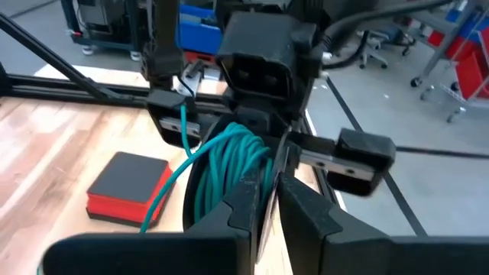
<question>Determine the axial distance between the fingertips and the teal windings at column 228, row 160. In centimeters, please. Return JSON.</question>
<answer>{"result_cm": 2.1}</answer>
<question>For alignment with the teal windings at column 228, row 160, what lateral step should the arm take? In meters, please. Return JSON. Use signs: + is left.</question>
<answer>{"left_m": 0.019}</answer>
